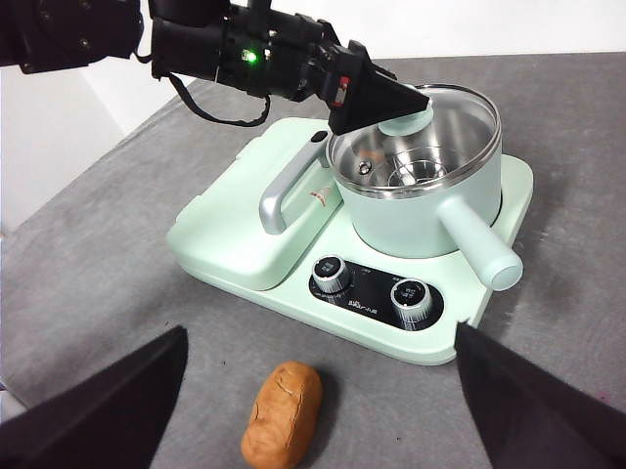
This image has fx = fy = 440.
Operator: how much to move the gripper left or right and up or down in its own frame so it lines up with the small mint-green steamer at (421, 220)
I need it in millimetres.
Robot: The alignment correction needed for the small mint-green steamer at (421, 220) in the end effector's frame is 86 mm to the right and 55 mm down.
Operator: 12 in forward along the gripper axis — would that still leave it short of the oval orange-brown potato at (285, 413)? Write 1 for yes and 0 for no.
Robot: 0
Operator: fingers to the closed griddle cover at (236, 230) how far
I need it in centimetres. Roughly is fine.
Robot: 38 cm.
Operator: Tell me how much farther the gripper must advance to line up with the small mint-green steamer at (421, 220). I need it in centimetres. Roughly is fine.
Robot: Roughly 25 cm ahead of the tips.
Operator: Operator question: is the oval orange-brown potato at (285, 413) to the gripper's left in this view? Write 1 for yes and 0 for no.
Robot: 1
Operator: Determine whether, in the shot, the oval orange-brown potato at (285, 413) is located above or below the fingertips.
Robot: In the shot, the oval orange-brown potato at (285, 413) is below the fingertips.
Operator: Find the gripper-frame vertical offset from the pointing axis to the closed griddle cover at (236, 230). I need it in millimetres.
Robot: The TCP, moving up or down in the gripper frame to center on the closed griddle cover at (236, 230), needs to go 100 mm down.
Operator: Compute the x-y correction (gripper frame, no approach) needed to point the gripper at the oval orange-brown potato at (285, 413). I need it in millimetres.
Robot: Shift 30 mm to the left and 199 mm down.
